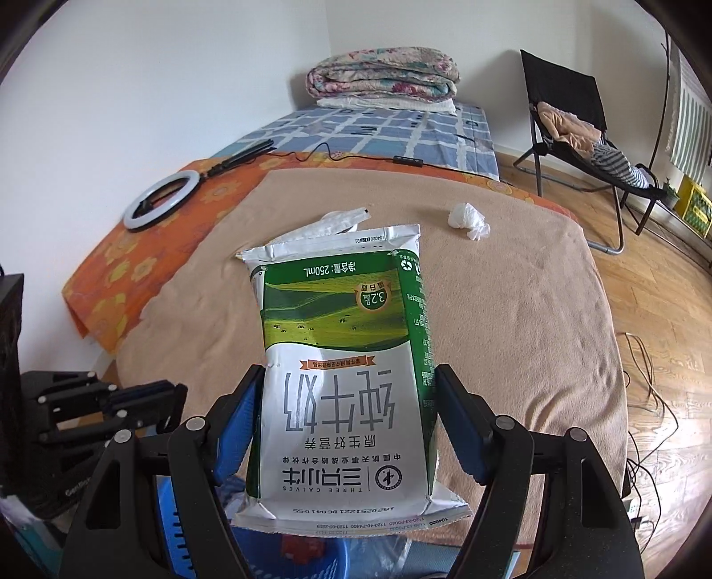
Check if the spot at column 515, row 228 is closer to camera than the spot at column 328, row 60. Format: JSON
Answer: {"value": true}
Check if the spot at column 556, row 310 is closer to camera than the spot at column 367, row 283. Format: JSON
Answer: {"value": false}
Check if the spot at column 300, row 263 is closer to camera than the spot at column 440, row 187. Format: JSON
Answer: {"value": true}
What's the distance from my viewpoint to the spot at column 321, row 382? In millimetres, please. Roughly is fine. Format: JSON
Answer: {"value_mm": 93}
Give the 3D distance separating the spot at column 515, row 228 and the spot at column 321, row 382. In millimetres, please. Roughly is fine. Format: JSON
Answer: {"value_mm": 422}
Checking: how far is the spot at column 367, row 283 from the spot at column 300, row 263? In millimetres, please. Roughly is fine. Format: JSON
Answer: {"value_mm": 28}
